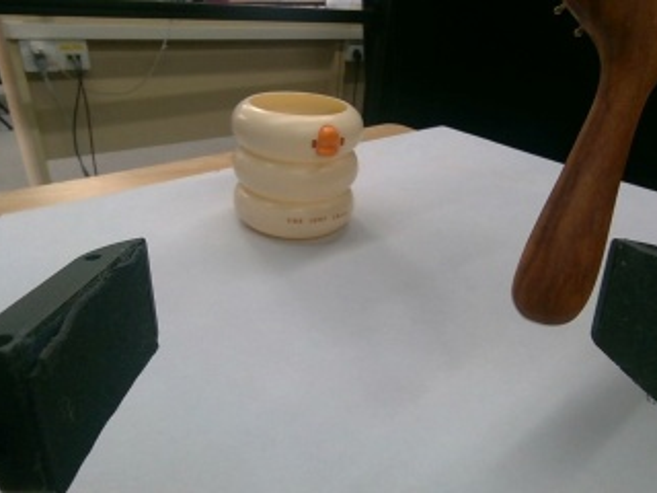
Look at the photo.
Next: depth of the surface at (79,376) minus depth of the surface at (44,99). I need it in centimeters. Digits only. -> -128.0
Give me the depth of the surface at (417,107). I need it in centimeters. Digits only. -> 135.0
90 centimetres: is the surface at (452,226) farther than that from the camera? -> No
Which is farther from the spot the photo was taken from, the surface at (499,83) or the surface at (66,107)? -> surface at (66,107)
